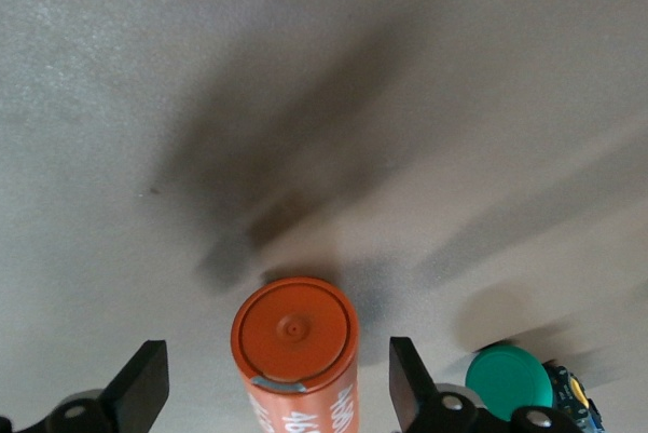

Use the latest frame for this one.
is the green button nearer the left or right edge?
Right
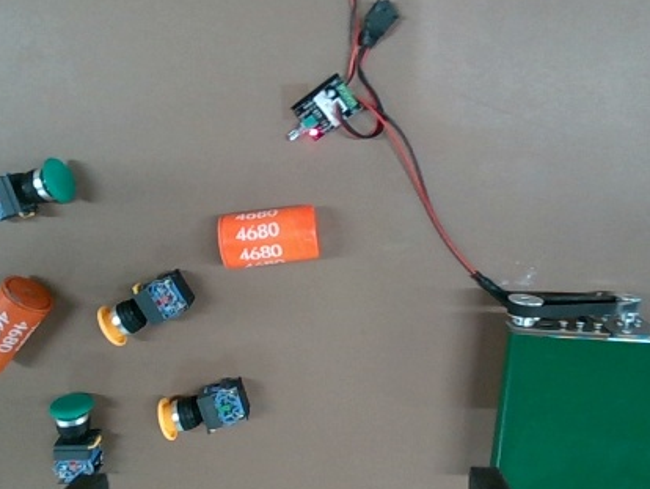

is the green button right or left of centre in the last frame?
Left
